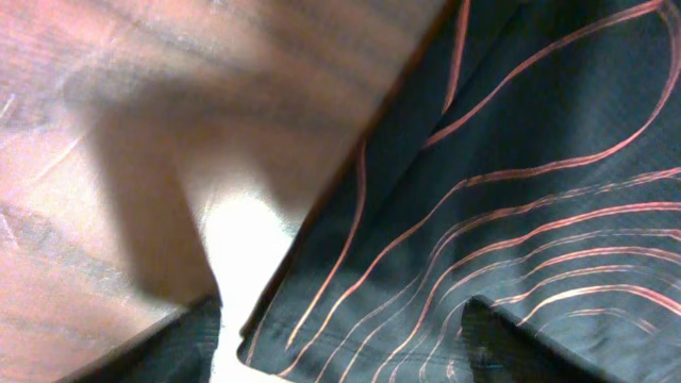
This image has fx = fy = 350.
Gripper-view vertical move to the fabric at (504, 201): Up
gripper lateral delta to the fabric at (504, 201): Right: 4.7 centimeters
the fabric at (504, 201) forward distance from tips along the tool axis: 1.7 centimeters
